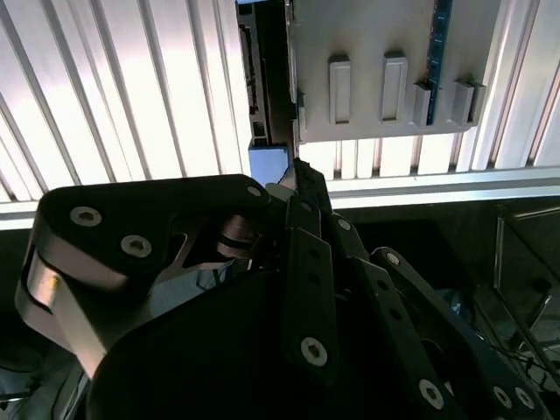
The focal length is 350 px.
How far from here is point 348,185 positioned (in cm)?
36.9

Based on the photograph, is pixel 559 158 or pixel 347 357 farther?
pixel 559 158

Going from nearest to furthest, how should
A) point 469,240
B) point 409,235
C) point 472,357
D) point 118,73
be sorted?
point 472,357
point 118,73
point 409,235
point 469,240

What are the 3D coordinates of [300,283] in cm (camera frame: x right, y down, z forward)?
(0.5, 1.8, 8.2)

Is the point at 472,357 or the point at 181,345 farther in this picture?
the point at 472,357

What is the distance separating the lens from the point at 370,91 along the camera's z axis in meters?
0.306

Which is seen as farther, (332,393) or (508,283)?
(508,283)

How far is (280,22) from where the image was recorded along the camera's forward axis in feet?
0.497

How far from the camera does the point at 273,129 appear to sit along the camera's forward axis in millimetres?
178

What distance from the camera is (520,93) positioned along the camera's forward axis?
314mm

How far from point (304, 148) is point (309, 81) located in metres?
0.067

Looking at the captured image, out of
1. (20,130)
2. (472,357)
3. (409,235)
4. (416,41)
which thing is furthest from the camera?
(409,235)

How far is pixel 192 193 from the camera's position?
99 mm

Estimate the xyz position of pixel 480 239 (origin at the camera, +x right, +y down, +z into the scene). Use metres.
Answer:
(0.825, 0.128, 1.404)

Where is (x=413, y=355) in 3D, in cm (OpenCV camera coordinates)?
(2.9, 3.2, 7.3)

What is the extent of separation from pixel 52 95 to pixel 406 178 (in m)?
0.357

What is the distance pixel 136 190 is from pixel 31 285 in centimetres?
3.3

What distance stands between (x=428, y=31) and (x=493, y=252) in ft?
4.153

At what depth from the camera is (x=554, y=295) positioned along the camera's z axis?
135.8 cm

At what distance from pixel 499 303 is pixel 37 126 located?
1.657 metres

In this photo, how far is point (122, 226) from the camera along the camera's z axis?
3.09 inches

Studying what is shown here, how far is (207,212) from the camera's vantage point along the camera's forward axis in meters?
0.098

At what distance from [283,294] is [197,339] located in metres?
0.021
